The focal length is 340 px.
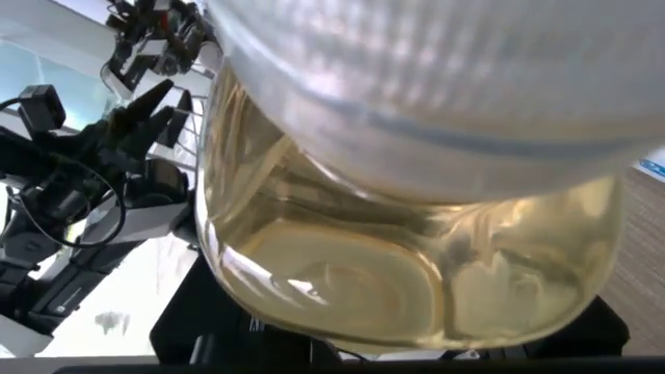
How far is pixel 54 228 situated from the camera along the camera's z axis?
1.400 ft

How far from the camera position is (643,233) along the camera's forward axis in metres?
0.224

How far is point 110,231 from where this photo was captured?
0.459 meters

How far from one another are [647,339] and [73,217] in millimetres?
572

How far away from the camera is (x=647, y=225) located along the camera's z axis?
0.734 ft

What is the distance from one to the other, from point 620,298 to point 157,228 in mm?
508

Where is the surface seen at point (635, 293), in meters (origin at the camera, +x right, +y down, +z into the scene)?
(0.196, 0.070, 0.217)

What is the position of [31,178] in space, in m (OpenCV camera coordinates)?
(-0.361, -0.009, 0.409)

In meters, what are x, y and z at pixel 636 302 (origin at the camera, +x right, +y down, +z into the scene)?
(0.195, 0.075, 0.215)

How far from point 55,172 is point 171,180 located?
13.4 cm

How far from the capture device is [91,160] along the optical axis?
0.418 meters

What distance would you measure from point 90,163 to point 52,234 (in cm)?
10.4

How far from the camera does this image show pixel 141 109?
45.9cm

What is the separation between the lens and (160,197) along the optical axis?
482 millimetres

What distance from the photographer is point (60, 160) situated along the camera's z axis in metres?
0.413

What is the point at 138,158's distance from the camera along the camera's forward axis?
0.429 metres

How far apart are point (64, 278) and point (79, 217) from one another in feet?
0.355

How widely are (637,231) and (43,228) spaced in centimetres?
59.3
